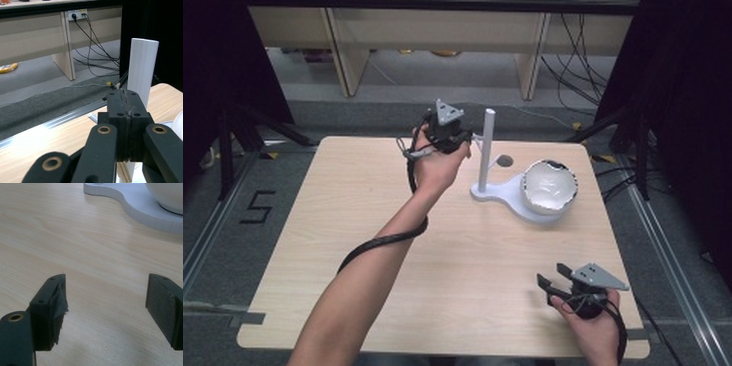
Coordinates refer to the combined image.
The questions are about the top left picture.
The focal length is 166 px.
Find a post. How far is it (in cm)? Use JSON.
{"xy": [142, 69], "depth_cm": 13.4}
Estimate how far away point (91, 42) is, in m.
1.619
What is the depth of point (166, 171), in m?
0.054
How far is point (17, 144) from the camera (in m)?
0.352
